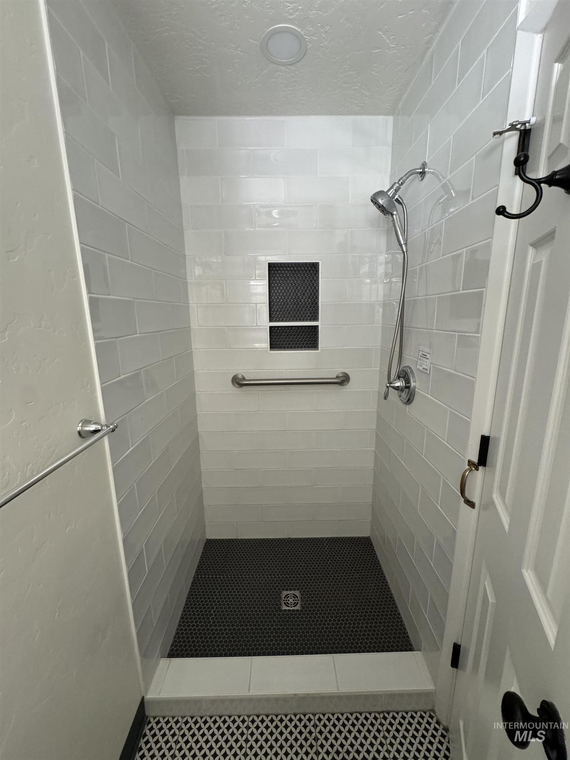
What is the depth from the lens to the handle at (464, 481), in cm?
93.6
